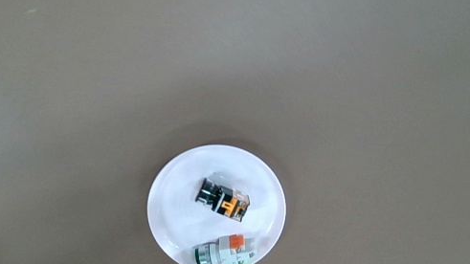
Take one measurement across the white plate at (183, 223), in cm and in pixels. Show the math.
True span ≈ 18.8 cm
Edge pixels: (147, 209), (285, 209)
Span in the image = 285 - 147 = 138 px
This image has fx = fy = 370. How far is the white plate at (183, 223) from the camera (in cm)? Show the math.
Depth = focal length · true span / span in the image = 370 · 18.8 / 138 = 50.4 cm
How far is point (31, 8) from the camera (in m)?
0.452
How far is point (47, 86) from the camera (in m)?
0.474
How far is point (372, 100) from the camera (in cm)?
48.9
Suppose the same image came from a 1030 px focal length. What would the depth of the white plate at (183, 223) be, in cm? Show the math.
Depth = focal length · true span / span in the image = 1030 · 18.8 / 138 = 140.3 cm
